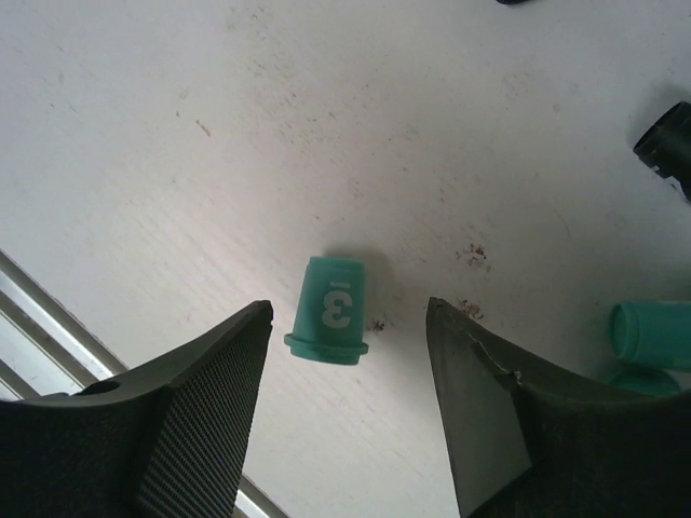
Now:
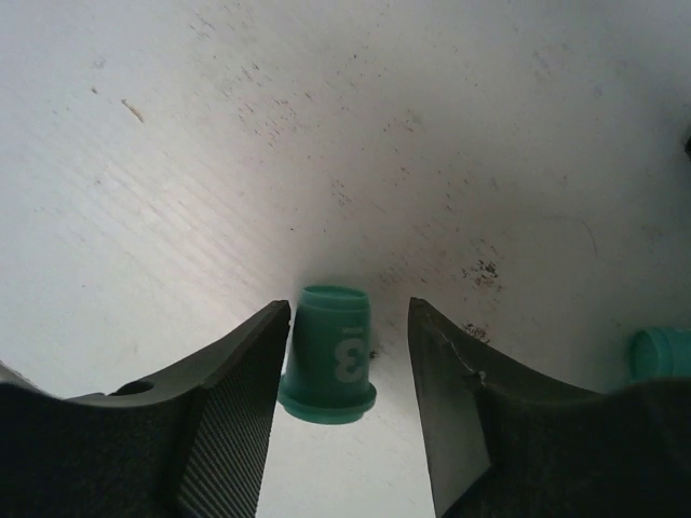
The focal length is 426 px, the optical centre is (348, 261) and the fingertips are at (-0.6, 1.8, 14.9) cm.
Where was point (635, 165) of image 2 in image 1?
[594, 164]
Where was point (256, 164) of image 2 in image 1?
[291, 166]
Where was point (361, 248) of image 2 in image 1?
[371, 233]
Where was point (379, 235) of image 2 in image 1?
[386, 222]
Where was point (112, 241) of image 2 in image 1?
[179, 227]
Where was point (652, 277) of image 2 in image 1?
[622, 260]
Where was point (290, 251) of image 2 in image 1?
[315, 235]
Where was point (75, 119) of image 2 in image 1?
[161, 135]
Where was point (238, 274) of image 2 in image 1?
[273, 254]
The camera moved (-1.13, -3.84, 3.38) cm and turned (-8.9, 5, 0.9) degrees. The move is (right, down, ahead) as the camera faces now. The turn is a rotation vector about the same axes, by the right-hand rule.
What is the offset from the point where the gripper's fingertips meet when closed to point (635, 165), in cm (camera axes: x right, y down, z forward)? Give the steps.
Match in image 1: (594, 164)
Lens distortion: small
Without the rotation = (594, 164) rotated by (8.9, -5, -0.9) degrees = (555, 94)
Parallax in x = 555 - 635 = -80 px
Pixels from centre = 555 - 348 = 207 px
Depth = (focal length * move right - pixels from centre * move ahead) / parallax = (426 * (-1.13) - 207 * 3.38) / (-80) = (-481.38 - 699.66) / (-80) = -1181.04 / (-80) = 14.8 cm
Right of the camera = (x - centre x) * depth / focal length = (635 - 348) * 14.8 / 426 = 10.0 cm
Down from the camera = (y - centre y) * depth / focal length = (165 - 261) * 14.8 / 426 = -3.3 cm
Offset = (right, down, depth) - fingertips = (10.0, -3.3, 14.8) - (-0.6, 1.8, 14.9) = (10.6, -5.1, -0.1) cm
Between the fingers? no
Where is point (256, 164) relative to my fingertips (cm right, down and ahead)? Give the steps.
Match in image 1: (291, 166)
Lens distortion: small
Without the rotation = (291, 166) rotated by (8.9, -5, -0.9) degrees = (247, 92)
Parallax in y = 92 - 164 = -72 px
Pixels from centre = 92 - 261 = -169 px
Depth = (focal length * move down - pixels from centre * move ahead) / parallax = (426 * (-3.84) - (-169) * 3.38) / (-72) = (-1635.84 - (-571.22)) / (-72) = -1064.62 / (-72) = 14.8 cm
Right of the camera = (x - centre x) * depth / focal length = (256 - 348) * 14.8 / 426 = -3.2 cm
Down from the camera = (y - centre y) * depth / focal length = (164 - 261) * 14.8 / 426 = -3.4 cm
Offset = (right, down, depth) - fingertips = (-3.2, -3.4, 14.8) - (-0.6, 1.8, 14.9) = (-2.6, -5.2, -0.1) cm
Between the fingers? no
